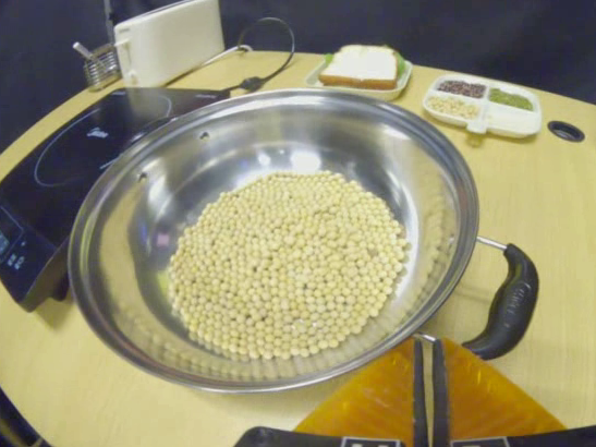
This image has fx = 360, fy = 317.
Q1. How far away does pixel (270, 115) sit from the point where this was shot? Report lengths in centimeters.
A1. The camera is 29.9cm from pixel (270, 115).

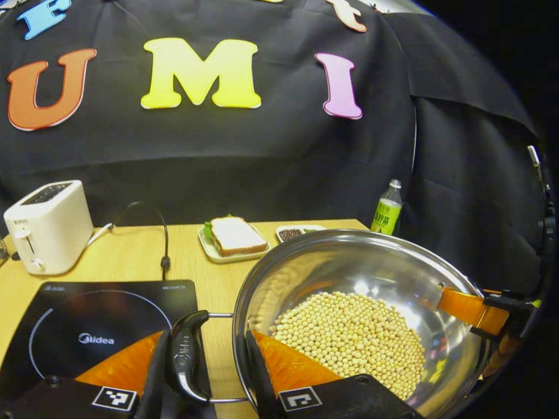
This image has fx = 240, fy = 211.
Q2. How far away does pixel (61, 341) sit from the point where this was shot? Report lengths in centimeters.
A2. The camera is 13.9cm from pixel (61, 341).

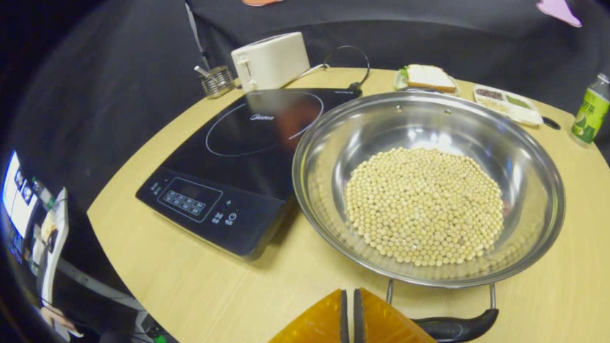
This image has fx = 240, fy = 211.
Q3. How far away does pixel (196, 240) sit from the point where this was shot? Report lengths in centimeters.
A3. The camera is 27.0cm from pixel (196, 240).

